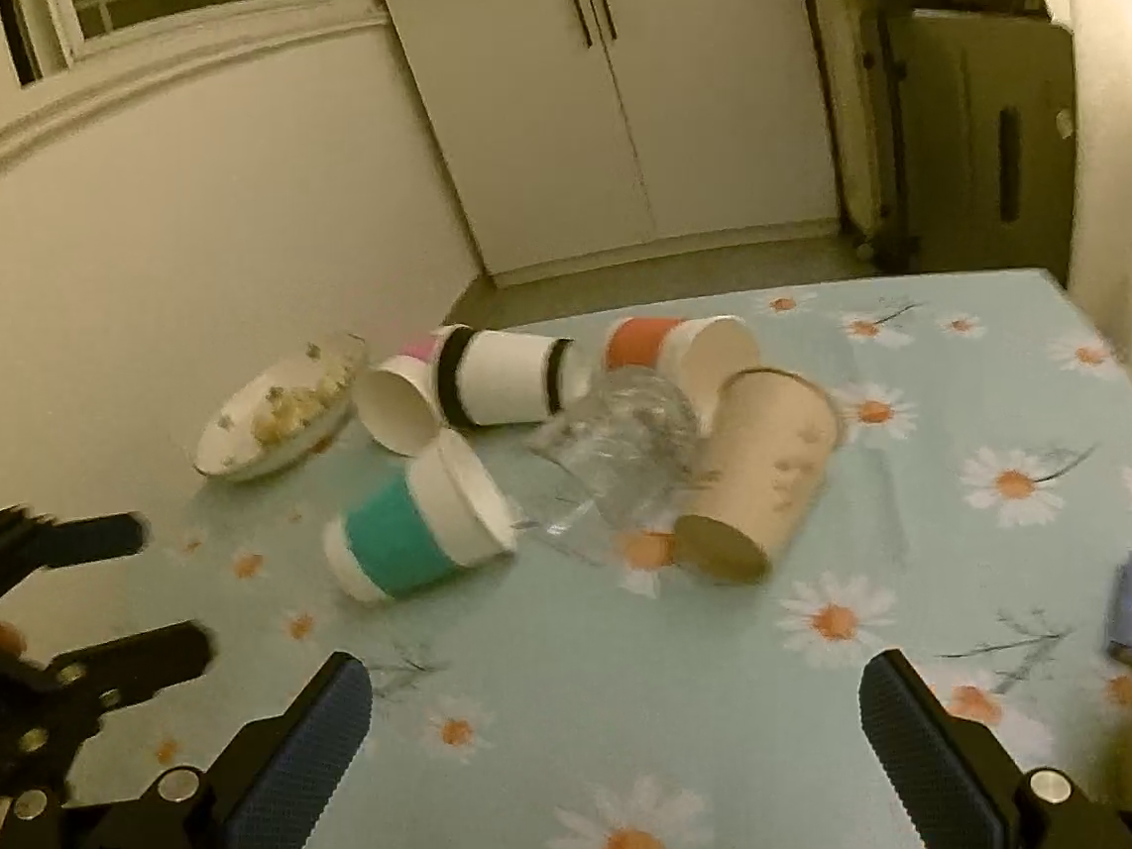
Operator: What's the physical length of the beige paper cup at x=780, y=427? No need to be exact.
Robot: Around 10 cm long.
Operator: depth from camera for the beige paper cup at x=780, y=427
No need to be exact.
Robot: I'd say 27 cm.
